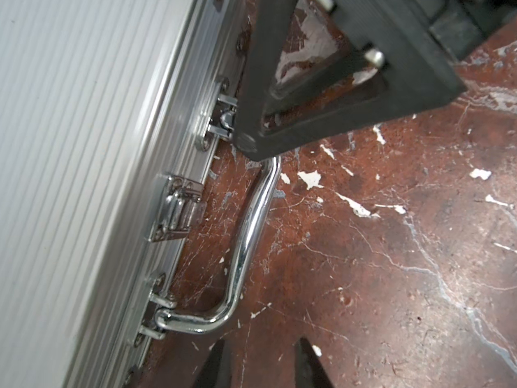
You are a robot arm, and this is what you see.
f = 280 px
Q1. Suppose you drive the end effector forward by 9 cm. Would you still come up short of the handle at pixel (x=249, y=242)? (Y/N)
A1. N

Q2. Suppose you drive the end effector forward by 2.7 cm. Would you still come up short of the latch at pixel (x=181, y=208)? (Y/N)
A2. Y

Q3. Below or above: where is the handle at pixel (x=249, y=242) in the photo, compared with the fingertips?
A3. above

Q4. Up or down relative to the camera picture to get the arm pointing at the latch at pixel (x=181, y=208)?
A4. up

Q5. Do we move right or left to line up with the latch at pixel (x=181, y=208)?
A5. left

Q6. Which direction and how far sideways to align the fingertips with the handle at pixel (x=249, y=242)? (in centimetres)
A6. left 0.7 cm

